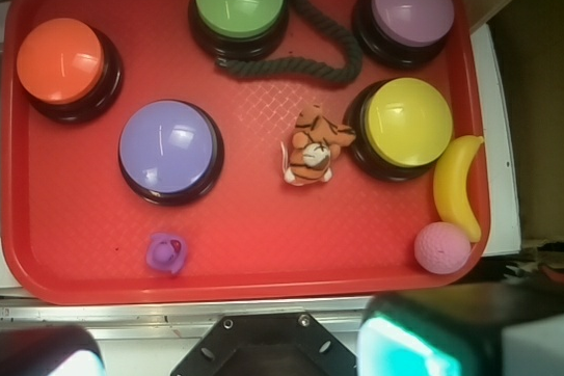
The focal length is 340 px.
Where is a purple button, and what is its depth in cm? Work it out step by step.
Position in the image: (170, 149)
Edge pixels: (170, 100), (170, 205)
Size in pixels = 205 − 100 = 105 px
Physical size ≈ 8.0 cm
Depth = focal length × physical size ÷ size in pixels = 340 × 8.0 ÷ 105 = 25.9 cm
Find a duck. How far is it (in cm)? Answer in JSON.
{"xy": [168, 253], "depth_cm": 26.4}
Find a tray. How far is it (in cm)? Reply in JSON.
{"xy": [79, 280], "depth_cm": 27.9}
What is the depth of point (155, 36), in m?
0.292
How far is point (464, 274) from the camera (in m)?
0.276
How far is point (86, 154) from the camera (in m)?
0.286
